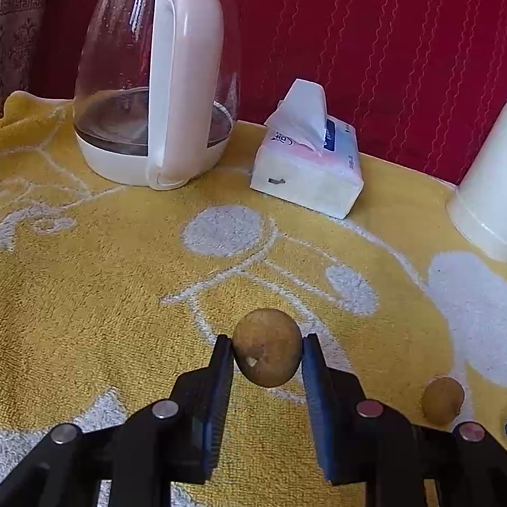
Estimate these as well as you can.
Q: If a horizontal line sweeps down the photo from its top edge, which would it touch first, the small brown fruit at (265, 335) or the pink handle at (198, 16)?
A: the pink handle
Q: Would pulling the yellow towel at (20, 293) to the left bring it closer to the centre of the photo?
A: no
